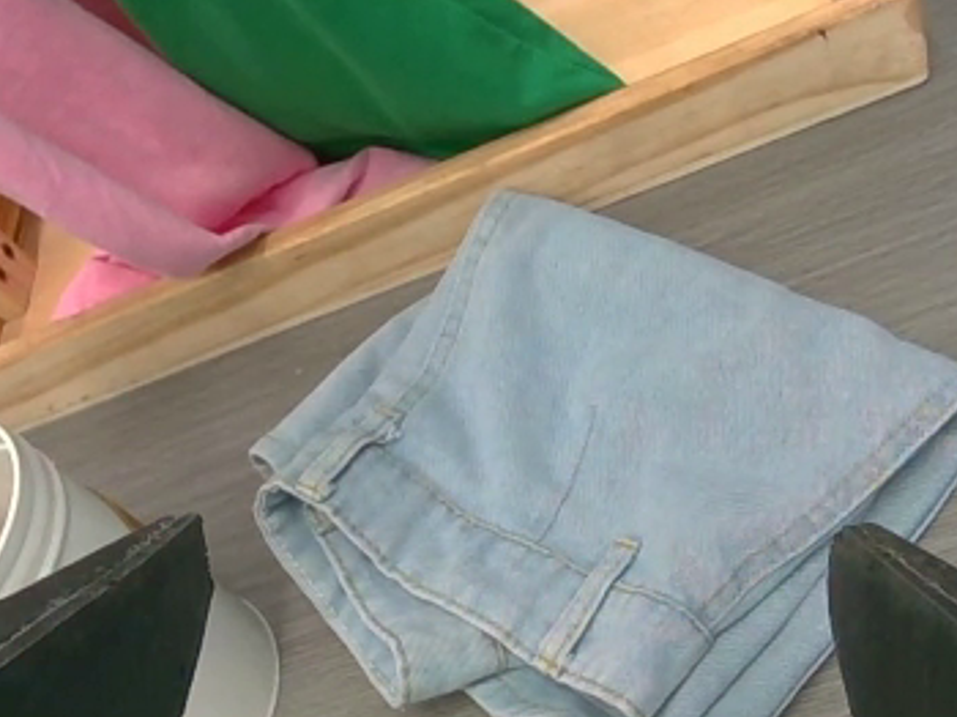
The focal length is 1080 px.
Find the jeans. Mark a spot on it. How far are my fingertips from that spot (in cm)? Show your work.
Where the fingertips would meet: at (513, 544), depth ~ 14.9 cm
Jeans: at (559, 499), depth ~ 42.9 cm
Ahead = object depth - fingertip depth = 42.9 - 14.9 = 28.0 cm
Right of the fingertips ~ 1.4 cm
Down from the fingertips ~ 1.6 cm
Total distance = sqrt(ahead**2 + right**2 + down**2) = sqrt(28.0**2 + 1.4**2 + 1.6**2) = 28.1 cm
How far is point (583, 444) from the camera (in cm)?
43.9
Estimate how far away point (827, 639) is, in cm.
36.3
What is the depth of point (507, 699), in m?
0.39
